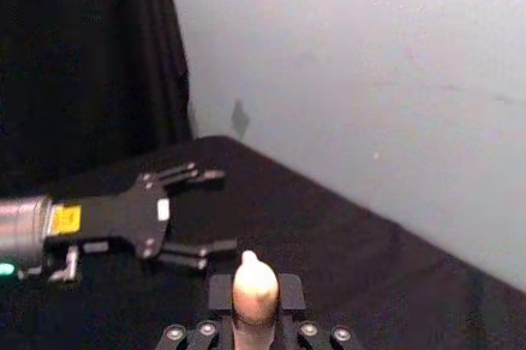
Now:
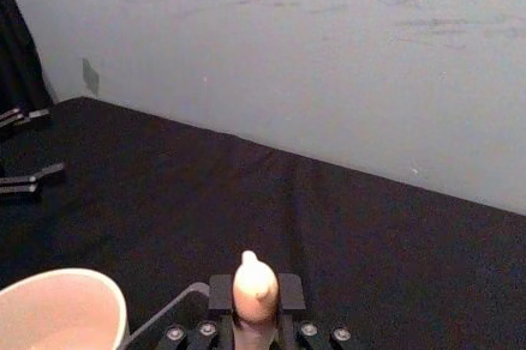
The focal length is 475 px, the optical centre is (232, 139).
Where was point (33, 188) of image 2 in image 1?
[202, 264]
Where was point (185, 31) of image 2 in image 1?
[366, 102]
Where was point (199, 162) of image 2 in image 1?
[358, 248]
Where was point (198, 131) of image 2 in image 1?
[355, 208]
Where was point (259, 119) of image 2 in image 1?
[437, 215]
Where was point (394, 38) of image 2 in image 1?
out of view
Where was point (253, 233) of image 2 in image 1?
out of view
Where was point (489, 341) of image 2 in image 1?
out of view
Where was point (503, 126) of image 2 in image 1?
out of view
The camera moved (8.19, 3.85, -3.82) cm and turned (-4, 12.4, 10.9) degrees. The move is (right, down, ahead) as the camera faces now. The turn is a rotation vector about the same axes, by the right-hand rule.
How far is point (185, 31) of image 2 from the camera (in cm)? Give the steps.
In image 1: (366, 102)
Lens distortion: small
Without the rotation = (366, 102) rotated by (4, -12.4, -10.9) degrees = (249, 56)
Parallax in x = 249 - 185 = 64 px
Pixels from centre = 249 - 232 = 17 px
Depth = (focal length · move right - pixels from centre · move ahead) / parallax = (475 · 8.19 - 17 · (-3.82)) / 64 = (3890.25 - (-64.94)) / 64 = 3955.19 / 64 = 61.8 cm
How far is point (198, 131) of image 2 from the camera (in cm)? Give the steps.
In image 1: (355, 208)
Lens distortion: small
Without the rotation = (355, 208) rotated by (4, -12.4, -10.9) degrees = (257, 159)
Parallax in x = 257 - 198 = 59 px
Pixels from centre = 257 - 232 = 25 px
Depth = (focal length · move right - pixels from centre · move ahead) / parallax = (475 · 8.19 - 25 · (-3.82)) / 59 = (3890.25 - (-95.5)) / 59 = 3985.75 / 59 = 67.6 cm
